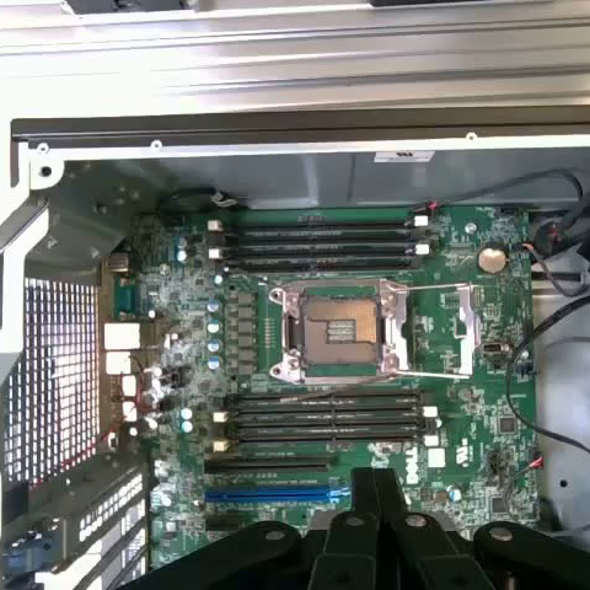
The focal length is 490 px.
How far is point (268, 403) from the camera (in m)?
0.355
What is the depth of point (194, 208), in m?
0.348
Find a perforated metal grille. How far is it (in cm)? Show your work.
Pixel: (51, 427)
Opposite edges: (47, 477), (61, 283)
Apparent size = √((61 − 47)² + (477 − 283)²) = 195 px
Actual size ≈ 10.9 cm
Distance = focal length × actual size ÷ apparent size = 490 × 10.9 ÷ 195 = 27.4 cm
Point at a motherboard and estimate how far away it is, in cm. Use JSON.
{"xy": [325, 343], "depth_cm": 35.6}
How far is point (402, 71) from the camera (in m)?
0.380
